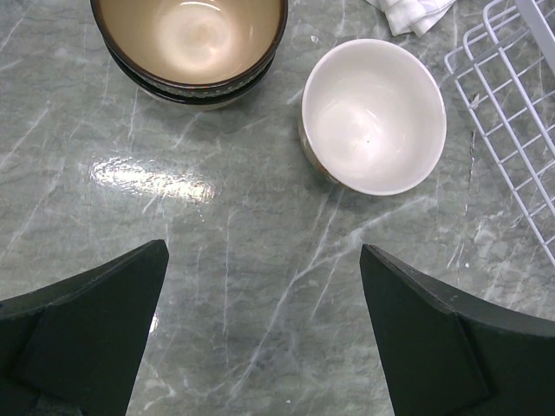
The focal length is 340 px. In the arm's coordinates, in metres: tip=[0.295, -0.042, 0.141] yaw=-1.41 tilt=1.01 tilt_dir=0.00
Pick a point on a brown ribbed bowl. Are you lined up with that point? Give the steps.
Brown ribbed bowl: pixel (203, 48)
Where the gripper would land if lowered straight down: (229, 248)
Gap right in the image ≈ -0.028 m
Gap up in the image ≈ 0.144 m
Image right, in the arm's axes = (cos(yaw), sin(yaw)) = (cos(-1.41), sin(-1.41)) = (0.160, -0.987)
Image up, in the arm's axes = (-sin(yaw), cos(yaw)) = (0.987, 0.160)
Move = gap right * image right + gap up * image up = -0.028 * (0.160, -0.987) + 0.144 * (0.987, 0.160) = (0.138, 0.051) m
Goal = tip + move = (0.295, -0.042) + (0.138, 0.051) = (0.433, 0.009) m
Distance to move = sqrt(0.138^2 + 0.051^2) = 0.147 m
Lined up (within 0.02 m)? 0.147 >= 0.02, so no
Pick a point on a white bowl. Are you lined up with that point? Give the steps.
White bowl: pixel (373, 121)
Where the gripper would land if lowered straight down: (229, 248)
Gap right in the image ≈ 0.117 m
Gap up in the image ≈ 0.111 m
Image right, in the arm's axes = (cos(yaw), sin(yaw)) = (cos(-1.41), sin(-1.41)) = (0.160, -0.987)
Image up, in the arm's axes = (-sin(yaw), cos(yaw)) = (0.987, 0.160)
Move = gap right * image right + gap up * image up = 0.117 * (0.160, -0.987) + 0.111 * (0.987, 0.160) = (0.128, -0.098) m
Goal = tip + move = (0.295, -0.042) + (0.128, -0.098) = (0.423, -0.140) m
Distance to move = sqrt(0.128^2 + (-0.098)^2) = 0.161 m
Lined up (within 0.02 m)? 0.161 >= 0.02, so no
